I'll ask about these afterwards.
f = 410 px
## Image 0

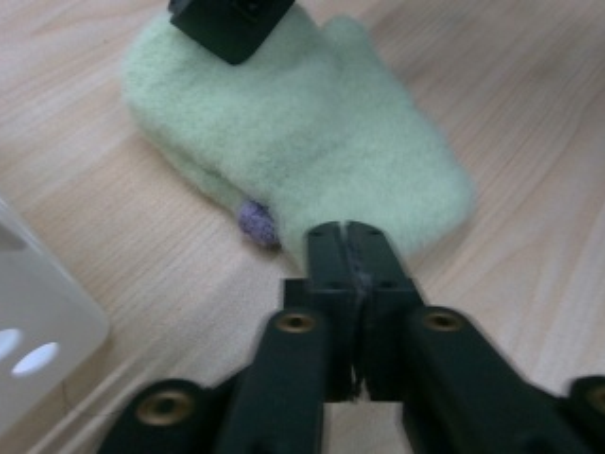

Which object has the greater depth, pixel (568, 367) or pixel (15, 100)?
Pixel (15, 100)

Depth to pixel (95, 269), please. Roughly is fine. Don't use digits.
Five inches

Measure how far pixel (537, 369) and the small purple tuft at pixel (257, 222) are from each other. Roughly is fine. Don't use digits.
Three inches

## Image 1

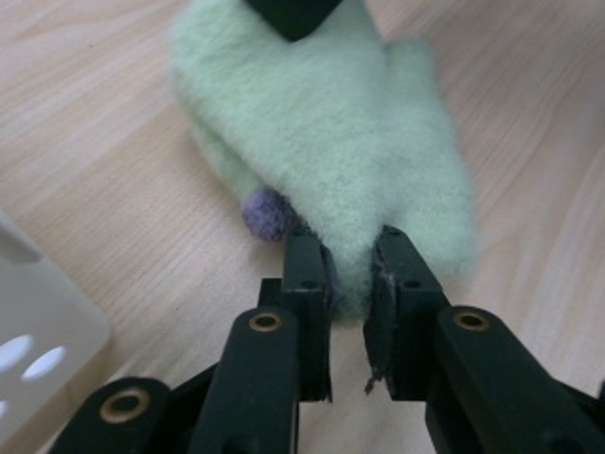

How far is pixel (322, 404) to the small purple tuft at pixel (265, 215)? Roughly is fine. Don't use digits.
Two inches

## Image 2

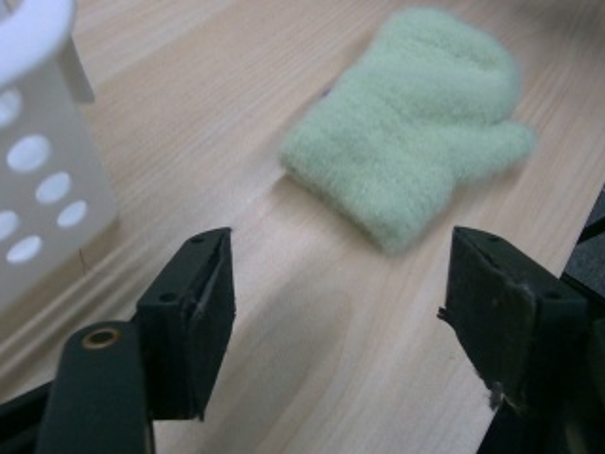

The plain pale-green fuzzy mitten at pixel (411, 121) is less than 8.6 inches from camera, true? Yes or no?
Yes

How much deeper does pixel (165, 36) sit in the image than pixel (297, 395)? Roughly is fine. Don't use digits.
Two inches

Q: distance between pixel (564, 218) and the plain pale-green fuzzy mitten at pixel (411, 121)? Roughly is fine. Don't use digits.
Three inches

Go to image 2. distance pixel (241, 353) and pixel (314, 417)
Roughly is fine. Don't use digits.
One inch

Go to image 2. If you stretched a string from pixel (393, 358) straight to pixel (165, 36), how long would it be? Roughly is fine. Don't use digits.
Six inches

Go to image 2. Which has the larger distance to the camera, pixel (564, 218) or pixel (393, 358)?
Pixel (564, 218)

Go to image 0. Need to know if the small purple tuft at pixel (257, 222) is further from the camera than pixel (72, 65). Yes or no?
No

